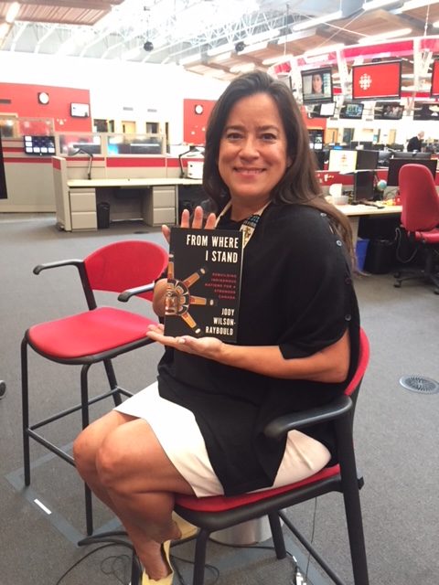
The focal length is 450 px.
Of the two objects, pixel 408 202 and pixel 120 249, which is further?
pixel 408 202

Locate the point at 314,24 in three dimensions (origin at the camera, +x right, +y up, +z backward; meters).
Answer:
(1.88, 5.32, -8.98)

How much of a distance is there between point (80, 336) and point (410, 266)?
4323mm

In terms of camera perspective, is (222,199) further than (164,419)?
Yes

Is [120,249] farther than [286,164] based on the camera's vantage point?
Yes

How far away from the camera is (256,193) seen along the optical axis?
3.49 ft

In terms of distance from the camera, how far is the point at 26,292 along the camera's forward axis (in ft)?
12.6

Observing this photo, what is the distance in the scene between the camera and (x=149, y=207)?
6836mm

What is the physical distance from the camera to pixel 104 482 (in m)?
0.99

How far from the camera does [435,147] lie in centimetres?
868

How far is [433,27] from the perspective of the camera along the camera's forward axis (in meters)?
9.02

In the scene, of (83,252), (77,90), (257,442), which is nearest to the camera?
(257,442)

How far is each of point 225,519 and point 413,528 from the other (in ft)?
3.25

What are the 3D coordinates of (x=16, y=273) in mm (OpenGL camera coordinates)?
(-1949, 180, -4359)

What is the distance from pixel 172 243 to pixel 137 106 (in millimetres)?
14321

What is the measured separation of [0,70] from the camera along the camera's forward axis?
481 inches

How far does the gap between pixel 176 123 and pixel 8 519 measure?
548 inches

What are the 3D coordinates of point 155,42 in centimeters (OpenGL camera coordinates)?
(-188, 730, -1322)

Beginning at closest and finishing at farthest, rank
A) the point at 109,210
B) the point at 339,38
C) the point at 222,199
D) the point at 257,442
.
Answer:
1. the point at 257,442
2. the point at 222,199
3. the point at 109,210
4. the point at 339,38

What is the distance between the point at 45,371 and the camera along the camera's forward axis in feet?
8.32

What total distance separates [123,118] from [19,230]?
8.32 m

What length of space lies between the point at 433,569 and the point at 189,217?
1318mm

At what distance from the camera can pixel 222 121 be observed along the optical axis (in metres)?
1.08
